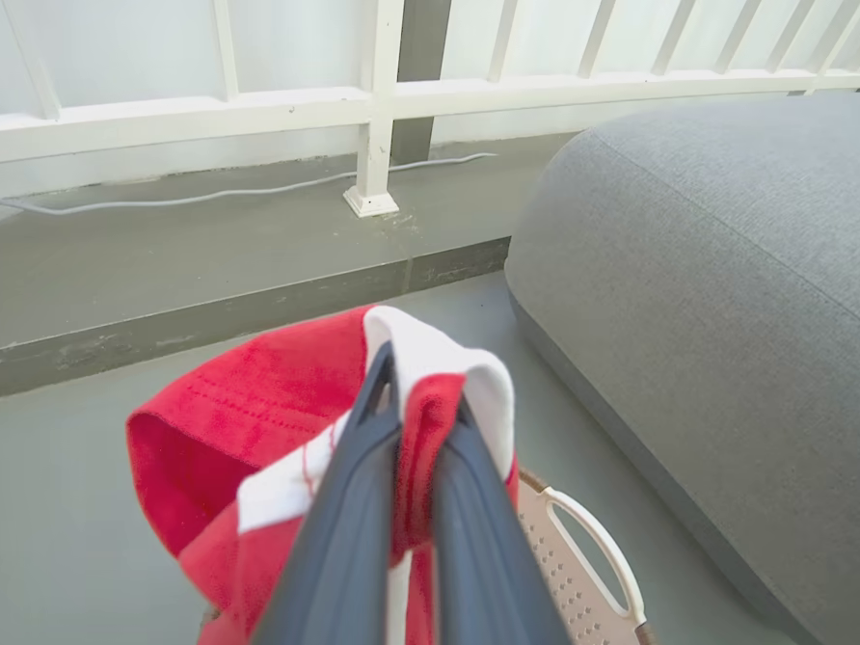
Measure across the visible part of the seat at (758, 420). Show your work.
Physical size ~ 51.6 cm
Edge pixels: (758, 100), (758, 611)
Size in the image = 611 - 100 = 511 px
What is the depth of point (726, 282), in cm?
37.0
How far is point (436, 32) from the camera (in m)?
0.799
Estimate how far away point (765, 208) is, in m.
0.374
